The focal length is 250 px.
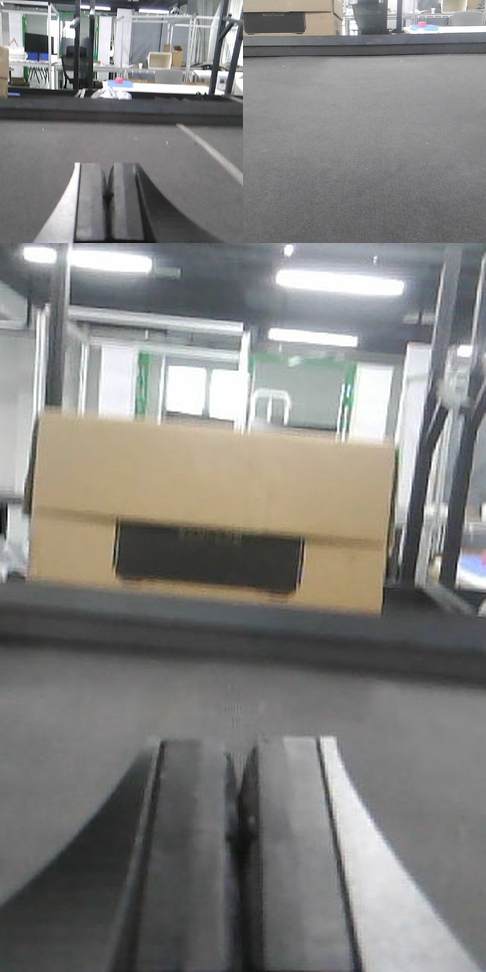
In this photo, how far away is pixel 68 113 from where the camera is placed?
98.0cm

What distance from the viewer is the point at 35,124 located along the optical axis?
0.890 m

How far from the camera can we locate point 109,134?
2.740ft

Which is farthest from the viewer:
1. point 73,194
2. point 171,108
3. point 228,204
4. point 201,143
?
point 171,108

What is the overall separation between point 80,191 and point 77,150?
60.0cm

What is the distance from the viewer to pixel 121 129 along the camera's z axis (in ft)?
2.938

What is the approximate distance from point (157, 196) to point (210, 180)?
0.496 meters

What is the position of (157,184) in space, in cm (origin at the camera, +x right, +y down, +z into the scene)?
(7.2, 12.8, 52.0)

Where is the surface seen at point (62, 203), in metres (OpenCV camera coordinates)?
(-0.022, 0.030, 0.092)

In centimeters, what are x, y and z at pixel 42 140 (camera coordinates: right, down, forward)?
(-23.9, 5.6, 75.1)

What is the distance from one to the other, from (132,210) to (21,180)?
480 mm

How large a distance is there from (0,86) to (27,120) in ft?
0.735

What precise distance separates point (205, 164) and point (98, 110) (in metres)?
0.488

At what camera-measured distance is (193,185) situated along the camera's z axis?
527mm

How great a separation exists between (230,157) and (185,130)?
26.2cm

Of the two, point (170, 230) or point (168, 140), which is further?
point (168, 140)

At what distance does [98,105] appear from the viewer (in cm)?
98.7

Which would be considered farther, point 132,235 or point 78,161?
point 78,161

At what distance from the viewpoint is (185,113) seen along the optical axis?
1055 millimetres

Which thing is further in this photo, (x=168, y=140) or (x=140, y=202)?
(x=168, y=140)

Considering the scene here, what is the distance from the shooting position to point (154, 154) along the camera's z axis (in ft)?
2.243

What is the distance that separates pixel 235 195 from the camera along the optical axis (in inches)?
19.53

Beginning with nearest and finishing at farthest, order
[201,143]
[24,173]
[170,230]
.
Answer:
[170,230], [24,173], [201,143]
